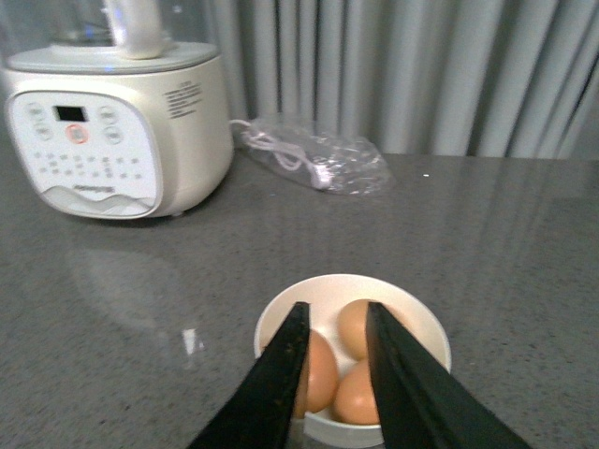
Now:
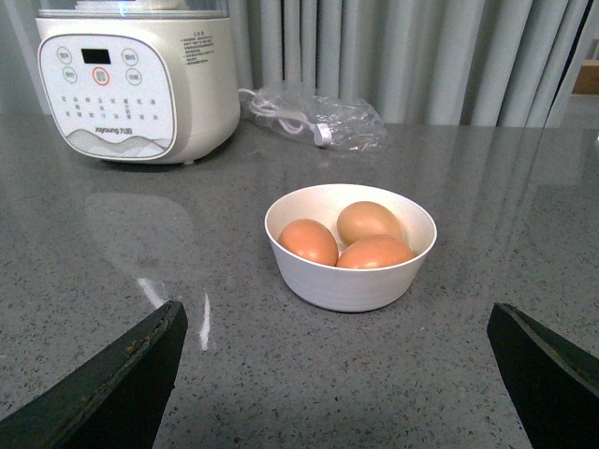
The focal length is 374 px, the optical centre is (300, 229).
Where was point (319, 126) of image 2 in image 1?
[318, 168]
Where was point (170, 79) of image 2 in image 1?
[153, 137]
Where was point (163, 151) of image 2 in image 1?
[148, 209]
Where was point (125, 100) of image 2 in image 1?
[105, 159]
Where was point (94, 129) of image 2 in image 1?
[73, 187]
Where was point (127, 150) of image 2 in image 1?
[109, 208]
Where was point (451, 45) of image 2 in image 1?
[459, 73]
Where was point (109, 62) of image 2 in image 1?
[85, 119]
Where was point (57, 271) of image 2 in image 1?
[25, 381]
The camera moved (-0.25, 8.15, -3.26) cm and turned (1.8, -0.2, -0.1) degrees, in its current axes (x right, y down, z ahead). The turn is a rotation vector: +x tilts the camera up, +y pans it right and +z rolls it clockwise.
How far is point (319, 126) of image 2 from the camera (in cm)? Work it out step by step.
Match in image 1: (318, 168)
Lens distortion: small
With the camera's turn undone = (318, 168) rotated by (-1.8, 0.2, 0.1) degrees = (319, 180)
Parallax in y = 180 - 126 = 54 px
Pixels from centre = 180 - 229 = -49 px
Depth = (focal length × move down - pixels from centre × move ahead) / parallax = (374 × 8.15 - (-49) × (-3.26)) / 54 = (3048.1 - 159.74) / 54 = 2888.36 / 54 = 53.5 cm
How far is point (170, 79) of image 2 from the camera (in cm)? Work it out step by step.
Match in image 1: (153, 137)
Lens distortion: small
With the camera's turn undone = (153, 137) rotated by (-1.8, 0.2, 0.1) degrees = (156, 149)
Parallax in y = 149 - 79 = 70 px
Pixels from centre = 149 - 229 = -80 px
Depth = (focal length × move down - pixels from centre × move ahead) / parallax = (374 × 8.15 - (-80) × (-3.26)) / 70 = (3048.1 - 260.8) / 70 = 2787.3 / 70 = 39.8 cm
